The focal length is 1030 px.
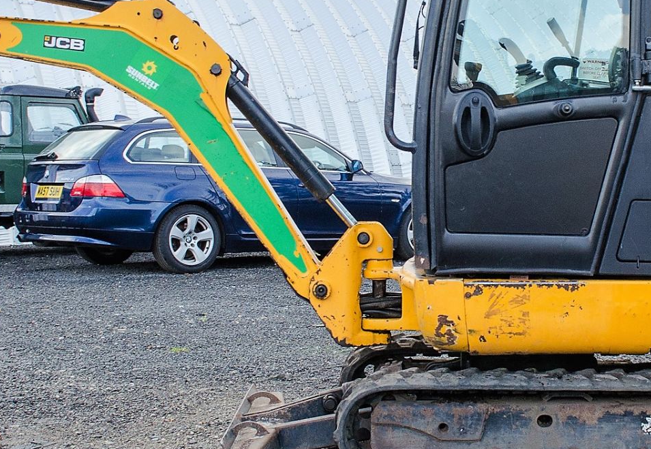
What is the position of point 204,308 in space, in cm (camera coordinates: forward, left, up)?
(881, 102, -71)

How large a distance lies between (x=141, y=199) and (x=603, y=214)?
757 cm

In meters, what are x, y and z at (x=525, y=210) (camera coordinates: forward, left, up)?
(4.03, -0.79, 0.06)

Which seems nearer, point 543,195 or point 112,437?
point 543,195

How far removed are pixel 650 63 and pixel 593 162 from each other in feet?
1.43

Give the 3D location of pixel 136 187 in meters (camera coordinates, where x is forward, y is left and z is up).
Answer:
(10.90, 2.00, 0.39)

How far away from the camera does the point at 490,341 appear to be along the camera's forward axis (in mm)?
3972

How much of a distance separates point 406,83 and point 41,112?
23.5 feet

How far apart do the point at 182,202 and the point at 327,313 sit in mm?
6817

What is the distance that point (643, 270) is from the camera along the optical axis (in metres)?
3.98

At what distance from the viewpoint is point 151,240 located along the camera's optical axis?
11.0 m

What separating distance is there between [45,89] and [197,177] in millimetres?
3435

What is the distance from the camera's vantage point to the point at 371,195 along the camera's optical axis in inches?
460

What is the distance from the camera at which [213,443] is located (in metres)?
4.82

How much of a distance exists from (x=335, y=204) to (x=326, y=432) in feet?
3.35

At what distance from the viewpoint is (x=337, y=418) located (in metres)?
4.19

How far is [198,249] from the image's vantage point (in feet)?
36.8

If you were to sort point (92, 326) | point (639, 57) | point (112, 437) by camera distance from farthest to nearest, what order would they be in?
point (92, 326), point (112, 437), point (639, 57)

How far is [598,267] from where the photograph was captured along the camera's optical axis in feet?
13.1

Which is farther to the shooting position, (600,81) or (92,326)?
(92,326)

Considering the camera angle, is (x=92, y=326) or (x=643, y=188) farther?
(x=92, y=326)

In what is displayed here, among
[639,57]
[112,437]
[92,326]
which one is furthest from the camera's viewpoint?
[92,326]

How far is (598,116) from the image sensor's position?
3934 millimetres
